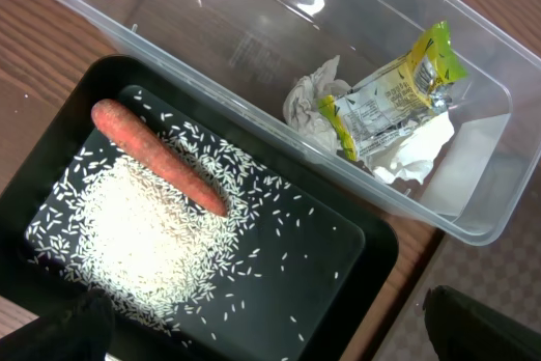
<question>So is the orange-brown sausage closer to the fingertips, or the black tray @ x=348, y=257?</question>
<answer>the orange-brown sausage</answer>
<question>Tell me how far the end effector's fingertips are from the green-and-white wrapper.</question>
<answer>21.5 cm</answer>
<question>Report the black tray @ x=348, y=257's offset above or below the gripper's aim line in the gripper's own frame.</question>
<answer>down by 11.8 cm</answer>
